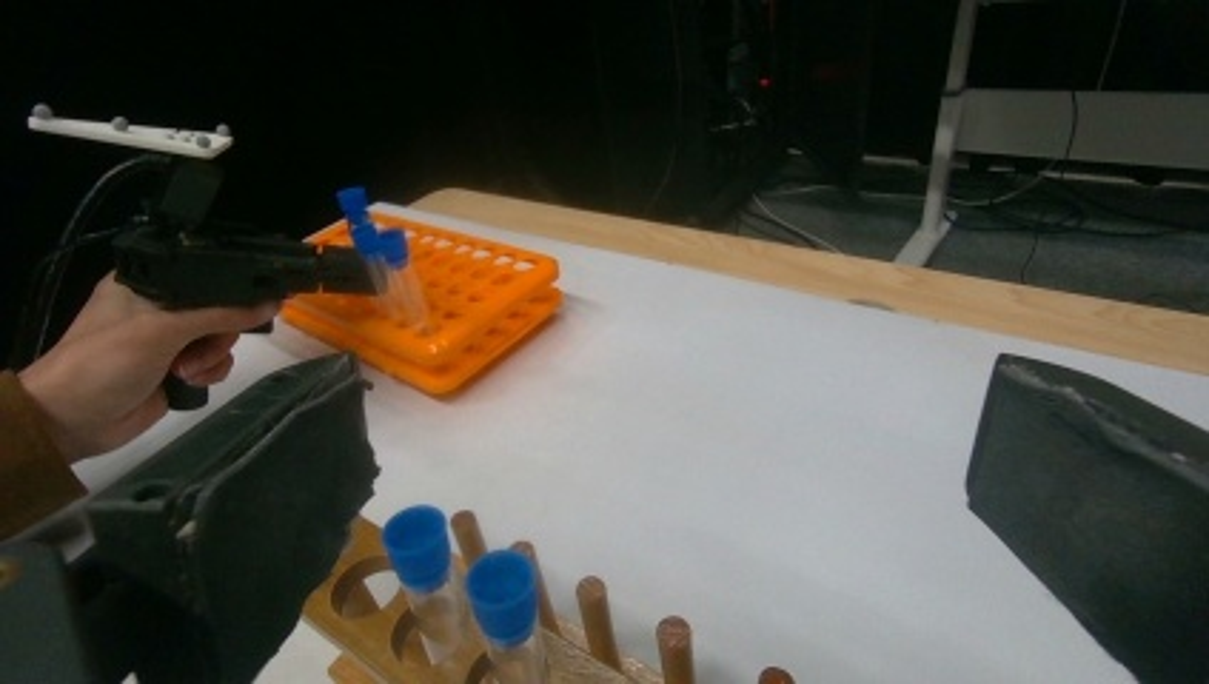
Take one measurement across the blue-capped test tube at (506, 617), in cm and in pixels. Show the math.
Physical size ≈ 1.4 cm
Opposite edges: (477, 621), (537, 614)
Size in pixels = √((537 - 477)² + (621 - 614)²) = 60 px
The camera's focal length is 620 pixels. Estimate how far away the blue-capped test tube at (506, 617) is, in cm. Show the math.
Depth = focal length · physical size / size in pixels = 620 · 1.4 / 60 = 14.5 cm
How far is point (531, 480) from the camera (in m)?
0.336
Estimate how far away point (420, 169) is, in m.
1.548
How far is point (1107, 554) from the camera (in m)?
0.068
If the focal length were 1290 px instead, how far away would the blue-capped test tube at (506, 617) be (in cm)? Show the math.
Depth = focal length · physical size / size in pixels = 1290 · 1.4 / 60 = 30.1 cm
